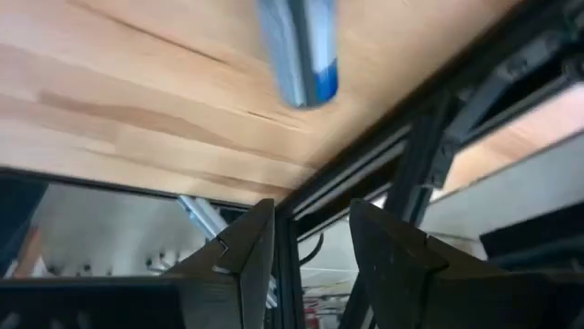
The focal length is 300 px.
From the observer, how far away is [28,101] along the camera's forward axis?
0.189m

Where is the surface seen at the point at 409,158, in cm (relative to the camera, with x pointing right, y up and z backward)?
(7.8, 0.4, -20.0)

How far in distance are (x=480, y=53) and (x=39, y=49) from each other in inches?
9.67

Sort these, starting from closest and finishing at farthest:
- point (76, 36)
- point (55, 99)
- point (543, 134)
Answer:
point (76, 36)
point (55, 99)
point (543, 134)

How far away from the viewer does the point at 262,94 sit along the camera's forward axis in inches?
7.95

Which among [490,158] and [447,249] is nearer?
[447,249]

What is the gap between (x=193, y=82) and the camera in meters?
0.188

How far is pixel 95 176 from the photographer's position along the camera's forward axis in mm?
273

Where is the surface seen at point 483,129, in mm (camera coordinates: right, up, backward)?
(144, 26, -225)

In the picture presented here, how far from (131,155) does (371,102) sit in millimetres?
198

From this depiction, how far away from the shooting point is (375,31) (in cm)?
16.8

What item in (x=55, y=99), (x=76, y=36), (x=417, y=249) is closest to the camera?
(x=417, y=249)

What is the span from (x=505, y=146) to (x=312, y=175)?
0.188 meters

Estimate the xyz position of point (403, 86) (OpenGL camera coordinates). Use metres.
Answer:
(0.076, 0.054, -0.206)

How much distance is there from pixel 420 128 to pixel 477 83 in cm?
4.2

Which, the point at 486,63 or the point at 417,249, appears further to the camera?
the point at 486,63

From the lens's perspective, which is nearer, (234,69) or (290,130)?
(234,69)

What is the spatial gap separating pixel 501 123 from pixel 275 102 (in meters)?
0.167

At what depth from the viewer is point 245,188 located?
318mm

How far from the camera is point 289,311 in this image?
0.963ft

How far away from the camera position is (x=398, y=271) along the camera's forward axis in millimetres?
71

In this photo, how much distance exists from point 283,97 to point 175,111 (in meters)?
0.076

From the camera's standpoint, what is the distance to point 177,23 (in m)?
0.153
